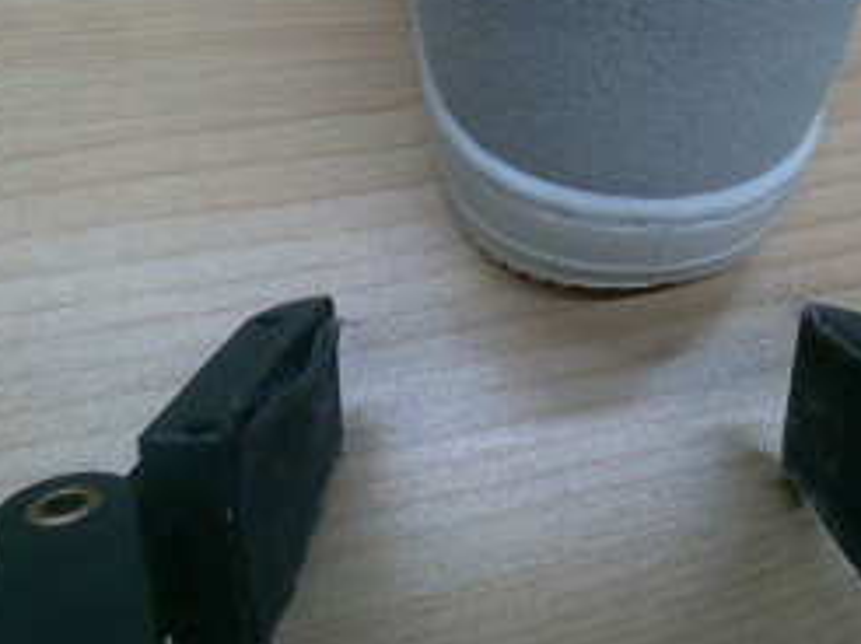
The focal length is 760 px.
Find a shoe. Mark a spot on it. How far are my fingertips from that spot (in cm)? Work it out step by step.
Where the fingertips would meet: at (562, 355), depth ~ 11.2 cm
Shoe: at (635, 26), depth ~ 8.2 cm
Ahead = object depth - fingertip depth = 8.2 - 11.2 = -3.0 cm
Right of the fingertips ~ 0.5 cm
Down from the fingertips ~ -3.8 cm
Total distance = sqrt(ahead**2 + right**2 + down**2) = sqrt((-3.0)**2 + 0.5**2 + (-3.8)**2) = 4.9 cm
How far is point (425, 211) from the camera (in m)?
0.127
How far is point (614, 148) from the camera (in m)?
0.094
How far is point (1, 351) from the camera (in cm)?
11.2
